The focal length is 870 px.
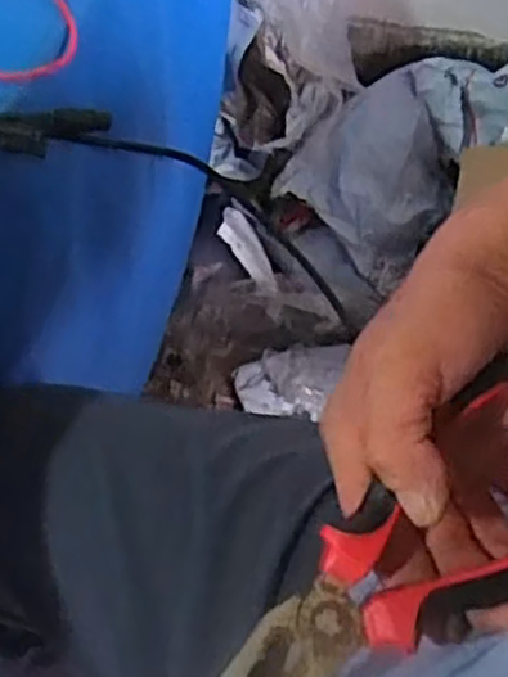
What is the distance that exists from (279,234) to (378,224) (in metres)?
0.122

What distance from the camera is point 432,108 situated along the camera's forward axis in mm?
1065

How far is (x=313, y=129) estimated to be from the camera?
3.276 feet

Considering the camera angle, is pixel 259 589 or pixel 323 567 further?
pixel 259 589

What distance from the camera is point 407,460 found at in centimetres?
30.9

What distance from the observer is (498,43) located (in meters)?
1.025

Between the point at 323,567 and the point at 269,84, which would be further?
the point at 269,84

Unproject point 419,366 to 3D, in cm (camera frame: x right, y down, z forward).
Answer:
(5.7, 0.9, 30.9)

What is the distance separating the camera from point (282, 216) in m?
1.013

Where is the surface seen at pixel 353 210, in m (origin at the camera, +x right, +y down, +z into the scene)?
(0.117, -0.153, 1.033)

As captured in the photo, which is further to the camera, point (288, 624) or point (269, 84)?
point (269, 84)

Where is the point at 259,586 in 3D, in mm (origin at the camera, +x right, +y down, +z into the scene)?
(2, 115, 429)

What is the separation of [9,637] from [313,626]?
0.366 m

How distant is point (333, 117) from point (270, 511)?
0.663 meters

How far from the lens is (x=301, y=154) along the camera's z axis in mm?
997

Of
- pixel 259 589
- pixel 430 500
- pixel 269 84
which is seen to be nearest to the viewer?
pixel 430 500

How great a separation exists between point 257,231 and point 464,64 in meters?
0.312

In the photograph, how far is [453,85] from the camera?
102.3 cm

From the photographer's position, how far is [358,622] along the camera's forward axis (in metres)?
0.318

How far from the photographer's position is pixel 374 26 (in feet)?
3.422

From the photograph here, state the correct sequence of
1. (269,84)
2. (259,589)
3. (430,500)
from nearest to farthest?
1. (430,500)
2. (259,589)
3. (269,84)

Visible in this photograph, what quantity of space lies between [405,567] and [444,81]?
31.78 inches

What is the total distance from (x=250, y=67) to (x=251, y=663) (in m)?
0.743
